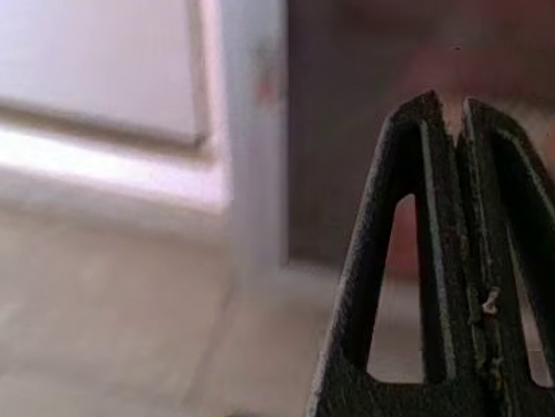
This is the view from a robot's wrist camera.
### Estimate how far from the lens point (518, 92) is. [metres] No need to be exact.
approximately 0.9 metres

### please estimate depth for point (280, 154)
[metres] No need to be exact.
approximately 1.1 metres

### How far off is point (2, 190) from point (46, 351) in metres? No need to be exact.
approximately 0.3 metres

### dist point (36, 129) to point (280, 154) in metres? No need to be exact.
approximately 0.5 metres

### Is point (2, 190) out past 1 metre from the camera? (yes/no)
yes

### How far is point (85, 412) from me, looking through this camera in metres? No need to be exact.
approximately 1.3 metres

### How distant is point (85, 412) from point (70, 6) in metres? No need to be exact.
approximately 0.6 metres

